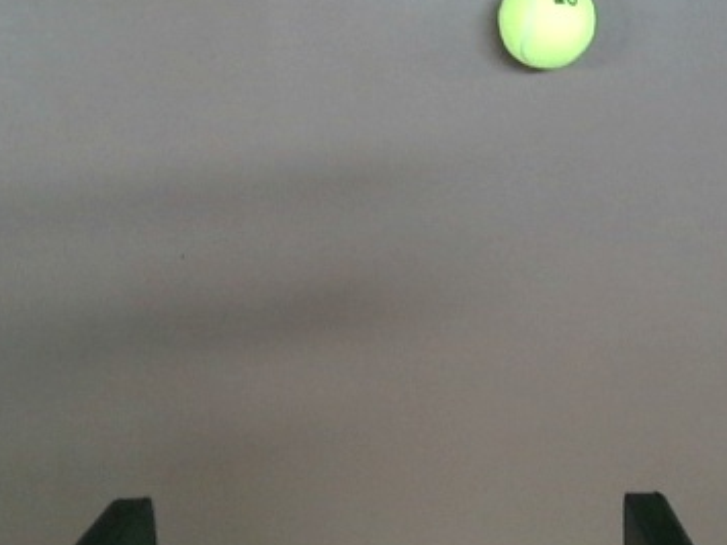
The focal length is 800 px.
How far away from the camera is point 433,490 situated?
0.691m

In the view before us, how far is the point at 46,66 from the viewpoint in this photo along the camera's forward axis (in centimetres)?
61.4

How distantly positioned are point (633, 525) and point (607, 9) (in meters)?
0.511

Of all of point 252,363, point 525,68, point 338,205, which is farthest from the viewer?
point 252,363

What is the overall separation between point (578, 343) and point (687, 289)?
0.098 metres

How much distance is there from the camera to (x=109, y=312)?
66.6 centimetres

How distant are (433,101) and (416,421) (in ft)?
0.872

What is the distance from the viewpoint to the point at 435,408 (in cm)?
66.9

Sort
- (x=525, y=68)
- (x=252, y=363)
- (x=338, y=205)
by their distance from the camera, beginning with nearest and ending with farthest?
(x=525, y=68)
(x=338, y=205)
(x=252, y=363)

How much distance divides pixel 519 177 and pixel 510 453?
23.8 centimetres

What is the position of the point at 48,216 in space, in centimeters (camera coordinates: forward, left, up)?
(64.7, 24.6, 4.5)

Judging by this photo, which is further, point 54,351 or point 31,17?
point 54,351

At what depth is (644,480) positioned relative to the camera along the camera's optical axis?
67.3 cm

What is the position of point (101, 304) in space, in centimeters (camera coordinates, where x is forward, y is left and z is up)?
(66.5, 21.0, -2.4)

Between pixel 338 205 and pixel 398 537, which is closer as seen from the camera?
pixel 338 205

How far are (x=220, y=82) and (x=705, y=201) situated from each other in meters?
0.389

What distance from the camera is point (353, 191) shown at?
0.623 meters

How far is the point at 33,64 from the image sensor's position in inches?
24.17

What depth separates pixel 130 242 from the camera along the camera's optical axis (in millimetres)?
649

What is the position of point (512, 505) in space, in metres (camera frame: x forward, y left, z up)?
(0.689, -0.130, -0.200)

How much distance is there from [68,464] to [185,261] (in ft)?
0.688

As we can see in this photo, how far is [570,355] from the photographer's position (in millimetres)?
647
